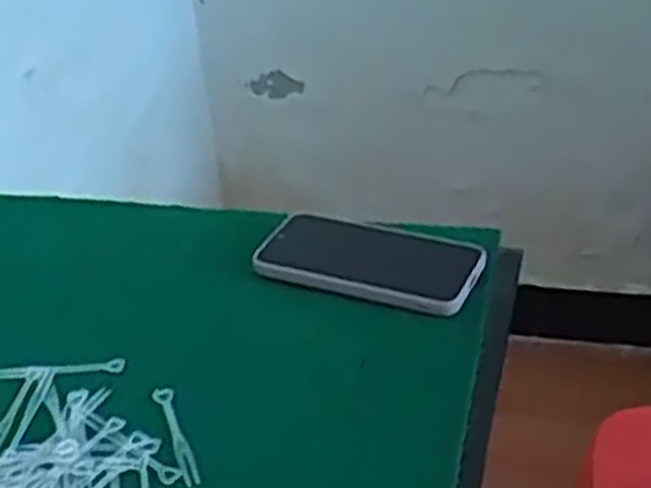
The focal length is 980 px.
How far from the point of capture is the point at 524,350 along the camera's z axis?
5.753ft

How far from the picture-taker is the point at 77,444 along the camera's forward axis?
1.876 ft

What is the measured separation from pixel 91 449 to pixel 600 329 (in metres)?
1.290

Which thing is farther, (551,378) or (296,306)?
(551,378)

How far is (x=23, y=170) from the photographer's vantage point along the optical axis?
1213 mm

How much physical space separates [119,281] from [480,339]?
0.875ft

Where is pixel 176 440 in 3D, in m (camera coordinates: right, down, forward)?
(-0.086, 0.114, 0.568)

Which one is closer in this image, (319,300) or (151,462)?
(151,462)

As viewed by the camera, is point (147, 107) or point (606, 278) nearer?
point (147, 107)

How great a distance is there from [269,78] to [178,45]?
203 millimetres

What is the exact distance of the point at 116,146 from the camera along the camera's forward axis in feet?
4.654

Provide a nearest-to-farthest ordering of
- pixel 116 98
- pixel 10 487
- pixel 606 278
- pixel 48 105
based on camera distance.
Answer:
pixel 10 487, pixel 48 105, pixel 116 98, pixel 606 278

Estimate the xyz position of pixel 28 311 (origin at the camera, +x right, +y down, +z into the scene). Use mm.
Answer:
(-219, 50, 734)

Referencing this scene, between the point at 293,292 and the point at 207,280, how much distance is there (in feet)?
0.206

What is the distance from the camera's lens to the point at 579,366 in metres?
1.730

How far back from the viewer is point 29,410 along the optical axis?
603mm

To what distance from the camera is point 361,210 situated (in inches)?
72.71

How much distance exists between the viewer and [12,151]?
1.221 m

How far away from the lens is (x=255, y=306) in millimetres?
706

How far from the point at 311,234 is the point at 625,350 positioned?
1130 mm

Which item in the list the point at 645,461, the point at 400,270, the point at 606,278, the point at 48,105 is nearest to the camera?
the point at 400,270

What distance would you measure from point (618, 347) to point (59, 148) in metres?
0.993

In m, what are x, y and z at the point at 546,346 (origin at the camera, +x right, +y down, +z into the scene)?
(0.396, 0.184, 1.736)
